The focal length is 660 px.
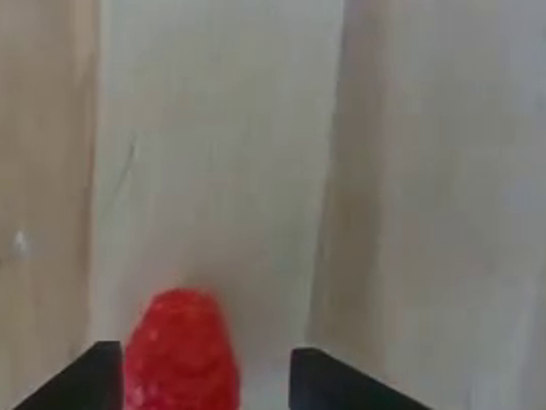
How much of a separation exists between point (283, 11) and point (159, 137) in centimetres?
3.1

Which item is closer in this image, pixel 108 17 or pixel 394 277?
pixel 108 17

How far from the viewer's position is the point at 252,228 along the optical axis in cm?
12.8

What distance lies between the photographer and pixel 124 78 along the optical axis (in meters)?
0.117

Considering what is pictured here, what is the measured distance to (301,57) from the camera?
12.4cm

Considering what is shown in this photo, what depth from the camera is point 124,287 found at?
124mm

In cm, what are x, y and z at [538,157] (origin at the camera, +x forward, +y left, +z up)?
(13.7, -4.9, 0.9)

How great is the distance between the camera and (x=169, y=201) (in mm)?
123

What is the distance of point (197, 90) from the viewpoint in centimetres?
12.1

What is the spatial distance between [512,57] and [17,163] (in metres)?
0.093

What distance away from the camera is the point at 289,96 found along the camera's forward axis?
0.125 metres

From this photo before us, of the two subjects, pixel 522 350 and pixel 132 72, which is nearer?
pixel 132 72

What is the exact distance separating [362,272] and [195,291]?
3.3cm

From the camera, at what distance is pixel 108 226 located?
121 millimetres

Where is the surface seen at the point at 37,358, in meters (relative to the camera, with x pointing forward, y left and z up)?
(0.123, 0.046, -0.030)

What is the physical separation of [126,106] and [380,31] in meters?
0.047

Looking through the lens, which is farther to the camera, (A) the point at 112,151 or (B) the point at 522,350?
(B) the point at 522,350

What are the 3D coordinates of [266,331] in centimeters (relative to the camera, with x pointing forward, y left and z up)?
(13.2, 0.2, -2.5)

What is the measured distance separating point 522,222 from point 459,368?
32mm

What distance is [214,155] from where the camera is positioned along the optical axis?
123 millimetres
